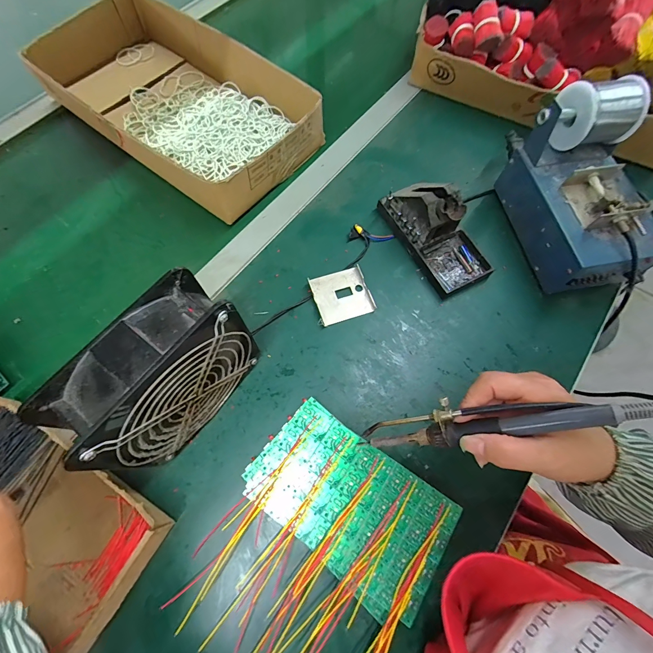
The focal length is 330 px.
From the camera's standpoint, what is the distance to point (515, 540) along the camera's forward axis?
371 millimetres

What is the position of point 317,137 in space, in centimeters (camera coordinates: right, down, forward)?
(-1.4, -29.1, 50.5)

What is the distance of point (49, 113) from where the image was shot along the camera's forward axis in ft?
1.824

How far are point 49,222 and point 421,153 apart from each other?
1.841 feet

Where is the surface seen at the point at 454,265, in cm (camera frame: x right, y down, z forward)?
(16.6, -7.9, 42.8)

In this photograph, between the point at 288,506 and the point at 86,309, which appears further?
the point at 86,309

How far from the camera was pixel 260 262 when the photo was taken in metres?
0.433

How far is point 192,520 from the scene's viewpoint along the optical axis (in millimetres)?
323

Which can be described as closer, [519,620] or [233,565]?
[519,620]

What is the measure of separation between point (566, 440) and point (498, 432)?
0.043 metres

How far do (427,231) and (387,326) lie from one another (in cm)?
12.8

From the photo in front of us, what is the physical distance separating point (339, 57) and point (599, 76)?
0.458 m

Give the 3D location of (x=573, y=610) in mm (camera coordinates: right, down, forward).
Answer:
(164, 189, 219)

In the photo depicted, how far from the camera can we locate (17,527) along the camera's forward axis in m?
0.230

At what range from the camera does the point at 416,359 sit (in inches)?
15.27

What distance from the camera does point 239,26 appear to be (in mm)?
692

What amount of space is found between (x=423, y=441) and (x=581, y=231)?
1.048 feet

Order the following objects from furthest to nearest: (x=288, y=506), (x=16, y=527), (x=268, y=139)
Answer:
(x=268, y=139)
(x=288, y=506)
(x=16, y=527)

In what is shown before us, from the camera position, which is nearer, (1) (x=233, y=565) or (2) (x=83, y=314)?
(1) (x=233, y=565)

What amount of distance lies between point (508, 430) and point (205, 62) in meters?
0.738

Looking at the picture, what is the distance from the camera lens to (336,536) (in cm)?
29.4

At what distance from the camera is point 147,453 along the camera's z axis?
0.921ft

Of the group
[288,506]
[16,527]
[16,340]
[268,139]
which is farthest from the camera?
[268,139]
